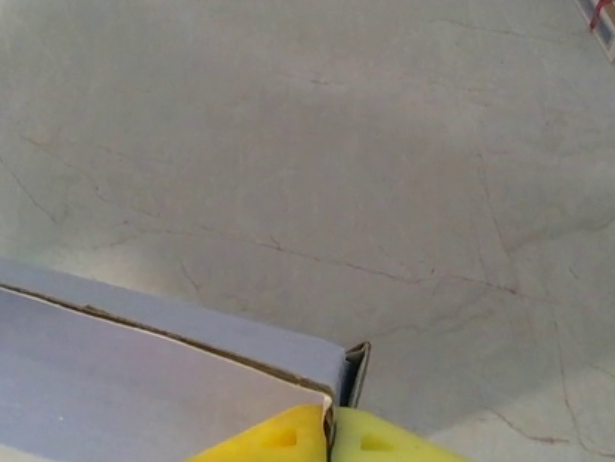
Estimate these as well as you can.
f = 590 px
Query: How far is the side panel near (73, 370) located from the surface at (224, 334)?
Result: About 2.8 centimetres.
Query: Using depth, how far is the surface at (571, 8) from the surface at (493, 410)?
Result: Best guess: 17.4 centimetres.
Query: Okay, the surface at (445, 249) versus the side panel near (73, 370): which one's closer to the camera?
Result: The side panel near (73, 370) is closer to the camera.
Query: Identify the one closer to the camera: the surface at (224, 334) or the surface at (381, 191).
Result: Looks like the surface at (224, 334).
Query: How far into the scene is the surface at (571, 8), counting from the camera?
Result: About 25.1 centimetres.
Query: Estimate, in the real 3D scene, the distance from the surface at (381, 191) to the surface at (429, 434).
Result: I get 9.8 centimetres.
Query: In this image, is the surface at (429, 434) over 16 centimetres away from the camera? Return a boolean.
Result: True
